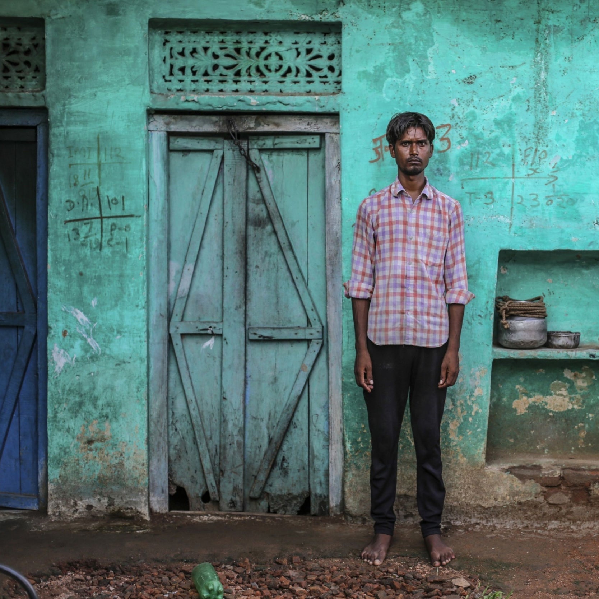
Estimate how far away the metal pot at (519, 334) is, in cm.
419.5
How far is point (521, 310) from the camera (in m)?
4.234
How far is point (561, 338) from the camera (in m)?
4.266
